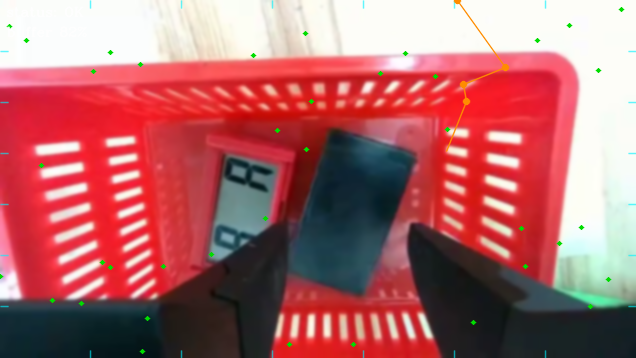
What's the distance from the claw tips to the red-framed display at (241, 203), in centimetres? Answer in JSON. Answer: {"result_cm": 4.8}
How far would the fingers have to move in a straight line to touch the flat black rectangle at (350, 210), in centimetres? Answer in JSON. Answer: {"result_cm": 1.8}
